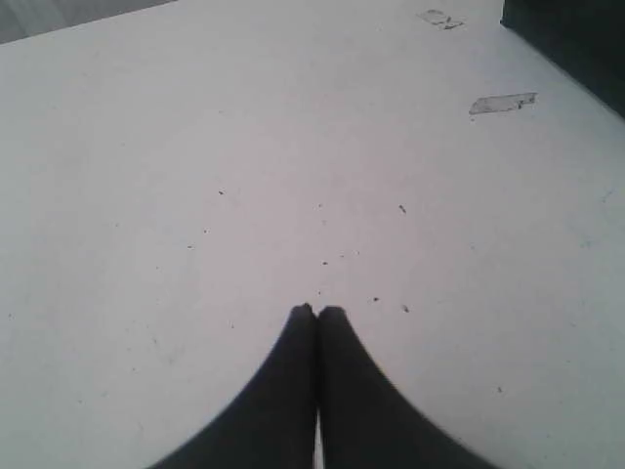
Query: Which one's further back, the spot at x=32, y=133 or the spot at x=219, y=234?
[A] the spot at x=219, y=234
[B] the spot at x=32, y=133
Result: B
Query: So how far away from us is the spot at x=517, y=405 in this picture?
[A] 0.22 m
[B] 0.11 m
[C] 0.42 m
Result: A
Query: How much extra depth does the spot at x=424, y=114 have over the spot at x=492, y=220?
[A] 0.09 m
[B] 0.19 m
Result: A
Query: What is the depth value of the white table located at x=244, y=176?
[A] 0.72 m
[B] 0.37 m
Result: B
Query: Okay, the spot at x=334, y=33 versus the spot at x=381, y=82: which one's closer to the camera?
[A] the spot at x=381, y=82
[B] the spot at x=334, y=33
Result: A
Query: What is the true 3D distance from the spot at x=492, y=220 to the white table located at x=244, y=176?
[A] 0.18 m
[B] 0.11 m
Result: A
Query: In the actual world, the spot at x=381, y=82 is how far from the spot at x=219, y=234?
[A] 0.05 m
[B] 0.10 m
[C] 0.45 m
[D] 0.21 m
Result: D
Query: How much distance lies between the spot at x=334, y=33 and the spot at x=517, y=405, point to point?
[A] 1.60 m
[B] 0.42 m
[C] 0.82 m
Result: B
